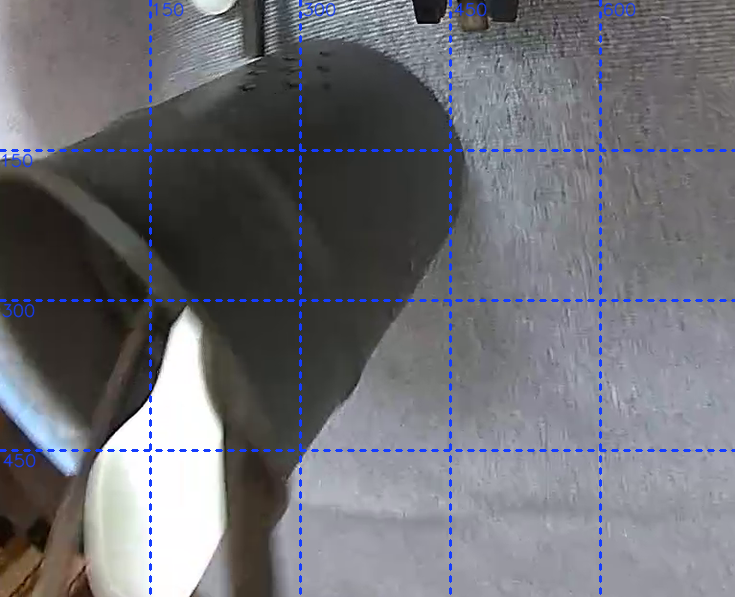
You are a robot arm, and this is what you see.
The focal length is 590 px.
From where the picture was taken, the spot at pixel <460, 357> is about 183 mm away.
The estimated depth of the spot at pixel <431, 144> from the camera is 132 mm.
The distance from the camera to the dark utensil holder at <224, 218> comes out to 90 mm.
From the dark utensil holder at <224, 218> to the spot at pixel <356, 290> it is 31 mm.
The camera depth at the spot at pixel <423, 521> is 252 mm.
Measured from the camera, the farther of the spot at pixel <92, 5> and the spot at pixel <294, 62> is the spot at pixel <92, 5>.
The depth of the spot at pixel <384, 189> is 118 mm.
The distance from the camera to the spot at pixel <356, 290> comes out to 110 mm.
